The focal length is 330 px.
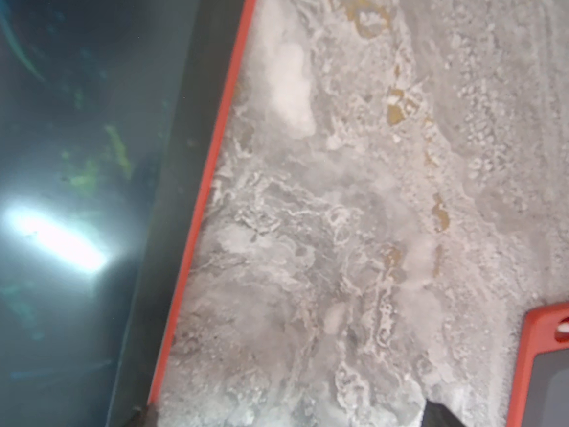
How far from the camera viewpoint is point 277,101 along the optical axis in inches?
3.49

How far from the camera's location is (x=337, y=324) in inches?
4.11

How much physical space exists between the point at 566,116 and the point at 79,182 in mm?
143

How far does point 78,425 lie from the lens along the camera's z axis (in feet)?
0.297

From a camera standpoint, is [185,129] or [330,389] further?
[330,389]

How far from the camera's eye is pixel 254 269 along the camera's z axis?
3.77 inches

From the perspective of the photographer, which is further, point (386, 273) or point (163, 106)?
point (386, 273)

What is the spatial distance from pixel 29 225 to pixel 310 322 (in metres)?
0.079

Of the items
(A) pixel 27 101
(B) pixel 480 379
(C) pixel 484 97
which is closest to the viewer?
(A) pixel 27 101

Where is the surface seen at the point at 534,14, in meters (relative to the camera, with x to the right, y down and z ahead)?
(0.072, -0.053, 0.097)

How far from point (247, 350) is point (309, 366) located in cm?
2.2

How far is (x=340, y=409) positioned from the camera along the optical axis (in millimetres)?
111

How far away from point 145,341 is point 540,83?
0.448ft

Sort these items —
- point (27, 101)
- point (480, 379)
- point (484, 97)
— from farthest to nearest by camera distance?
point (480, 379), point (484, 97), point (27, 101)

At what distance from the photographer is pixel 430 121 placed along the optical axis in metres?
0.098

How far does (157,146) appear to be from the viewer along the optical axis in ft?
0.268

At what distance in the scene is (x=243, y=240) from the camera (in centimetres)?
9.4

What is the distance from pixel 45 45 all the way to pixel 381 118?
0.082 metres

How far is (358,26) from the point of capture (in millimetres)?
89

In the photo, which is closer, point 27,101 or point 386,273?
point 27,101

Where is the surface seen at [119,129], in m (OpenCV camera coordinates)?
(-0.039, -0.018, 0.080)

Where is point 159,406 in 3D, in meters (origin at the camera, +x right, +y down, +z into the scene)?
(-0.038, 0.056, 0.098)

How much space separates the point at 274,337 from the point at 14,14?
96mm
